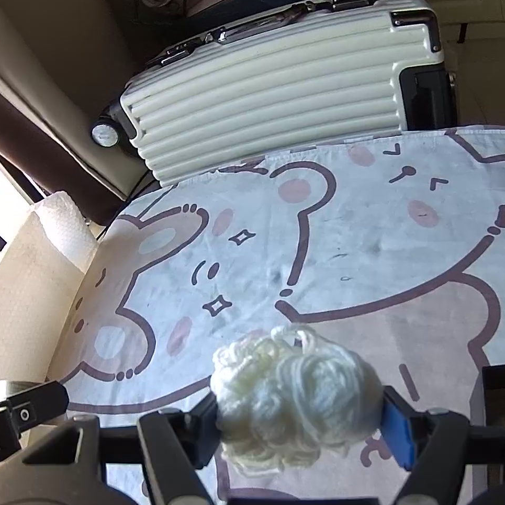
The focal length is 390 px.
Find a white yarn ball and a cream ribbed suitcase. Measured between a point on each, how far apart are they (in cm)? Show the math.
White yarn ball: at (291, 401), depth ~ 11.5 cm
Cream ribbed suitcase: at (349, 64), depth ~ 42.9 cm
Offset in the image plane ~ 33.3 cm
Depth offset = 42.9 - 11.5 = 31.4 cm
Total distance = sqrt(offset in the image plane**2 + depth offset**2) = sqrt(33.3**2 + 31.4**2) = 45.8 cm
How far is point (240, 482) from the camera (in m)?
0.304
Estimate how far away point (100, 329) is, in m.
0.475
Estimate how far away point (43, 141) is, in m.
0.479
